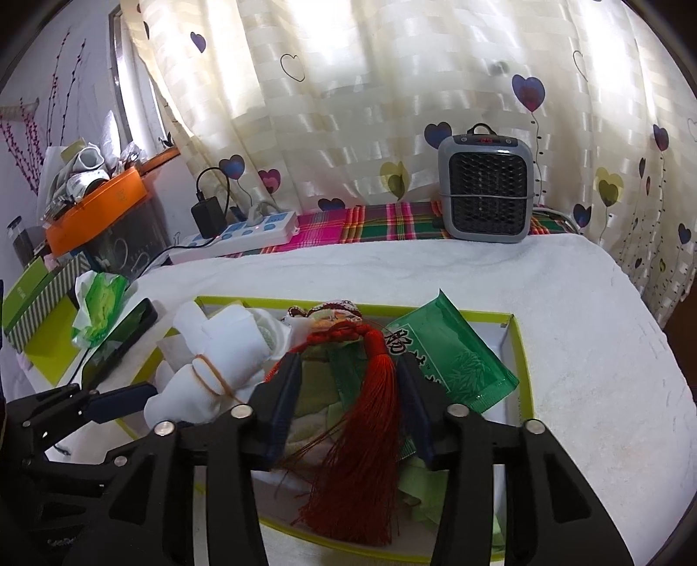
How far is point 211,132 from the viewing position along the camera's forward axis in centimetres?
34.7

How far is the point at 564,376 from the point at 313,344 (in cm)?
18.0

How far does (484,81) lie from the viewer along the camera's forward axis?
0.883ft

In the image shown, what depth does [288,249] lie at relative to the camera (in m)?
0.381

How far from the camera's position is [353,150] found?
38.7cm

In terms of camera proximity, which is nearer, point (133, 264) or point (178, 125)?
point (178, 125)

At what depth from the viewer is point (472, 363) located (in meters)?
0.111

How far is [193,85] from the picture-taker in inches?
11.18

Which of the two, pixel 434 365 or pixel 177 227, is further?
pixel 177 227

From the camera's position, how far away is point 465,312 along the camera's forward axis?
0.165 m

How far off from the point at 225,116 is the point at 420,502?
52.7 centimetres

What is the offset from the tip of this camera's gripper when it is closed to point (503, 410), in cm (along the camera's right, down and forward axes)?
(9.7, 3.8, 0.6)

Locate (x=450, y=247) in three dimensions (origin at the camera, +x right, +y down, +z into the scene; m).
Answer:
(0.124, -0.053, 0.302)

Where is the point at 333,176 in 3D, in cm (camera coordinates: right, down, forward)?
(-2.2, -19.2, 41.9)

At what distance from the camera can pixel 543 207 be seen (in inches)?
14.59

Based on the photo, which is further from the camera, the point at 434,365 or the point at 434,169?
the point at 434,169

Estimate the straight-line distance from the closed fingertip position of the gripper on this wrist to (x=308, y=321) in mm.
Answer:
31

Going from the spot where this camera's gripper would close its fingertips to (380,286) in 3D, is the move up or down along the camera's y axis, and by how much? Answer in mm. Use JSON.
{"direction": "up", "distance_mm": 41}

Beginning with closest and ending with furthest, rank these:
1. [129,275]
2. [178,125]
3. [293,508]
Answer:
[293,508] < [178,125] < [129,275]

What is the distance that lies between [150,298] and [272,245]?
0.212 metres

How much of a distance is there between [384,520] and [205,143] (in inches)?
20.35

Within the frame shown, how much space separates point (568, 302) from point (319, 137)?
0.401 m

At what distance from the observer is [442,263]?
27.7 cm

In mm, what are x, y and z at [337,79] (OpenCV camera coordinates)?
(-14, -326, 317)

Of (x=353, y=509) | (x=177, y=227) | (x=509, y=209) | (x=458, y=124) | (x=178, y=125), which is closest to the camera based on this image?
(x=353, y=509)

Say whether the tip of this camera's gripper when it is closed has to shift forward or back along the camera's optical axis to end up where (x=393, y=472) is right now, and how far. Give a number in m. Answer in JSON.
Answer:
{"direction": "back", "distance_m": 0.033}

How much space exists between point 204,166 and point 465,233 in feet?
1.444
